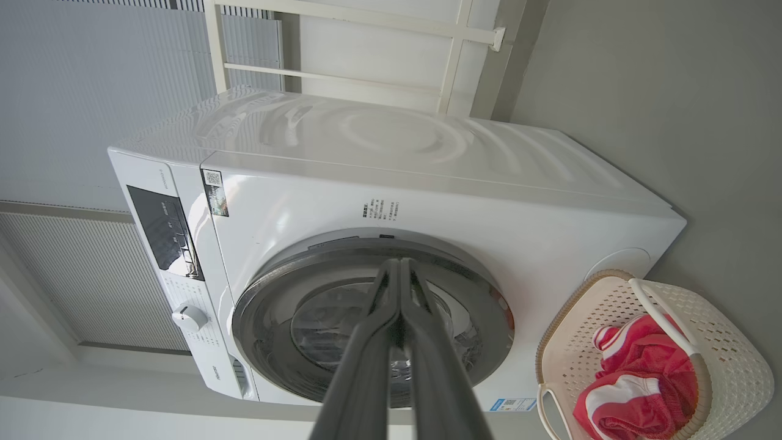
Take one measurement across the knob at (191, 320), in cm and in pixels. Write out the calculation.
Physical size: about 5.4 cm
Opposite edges: (178, 307), (199, 328)
Size in the image = sqrt((199 - 178)^2 + (328 - 307)^2) = 30 px
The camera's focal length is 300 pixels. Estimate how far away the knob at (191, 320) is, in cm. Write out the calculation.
Depth = focal length * physical size / size in the image = 300 * 5.4 / 30 = 54.0 cm
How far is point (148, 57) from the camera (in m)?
1.037
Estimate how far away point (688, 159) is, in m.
0.456
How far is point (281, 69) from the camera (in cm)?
116.6
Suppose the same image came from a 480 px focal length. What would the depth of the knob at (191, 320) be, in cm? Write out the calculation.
Depth = focal length * physical size / size in the image = 480 * 5.4 / 30 = 86.4 cm
